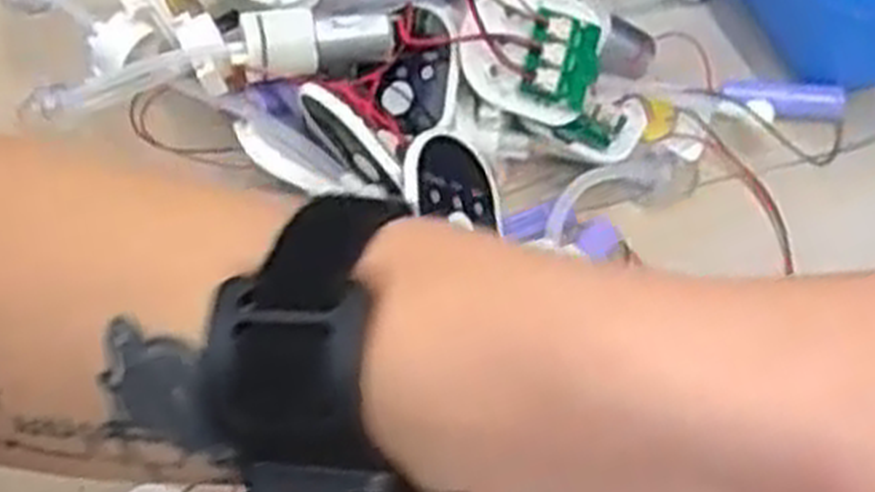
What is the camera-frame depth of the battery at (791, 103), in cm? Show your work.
Opposite edges: (720, 95), (846, 104)
Real span parallel to the image plane ≈ 5.3 cm
Span in the image = √((846 - 720)² + (104 - 95)²) = 126 px
Focal length ≈ 1190 px
Distance from the camera = focal length × real span / span in the image = 1190 × 5.3 / 126 = 50.1 cm
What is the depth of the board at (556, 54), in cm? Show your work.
Opposite edges: (574, 14), (552, 105)
Real span parallel to the image plane ≈ 3.7 cm
Span in the image = √((574 - 552)² + (105 - 14)²) = 94 px
Distance from the camera = focal length × real span / span in the image = 1190 × 3.7 / 94 = 46.8 cm
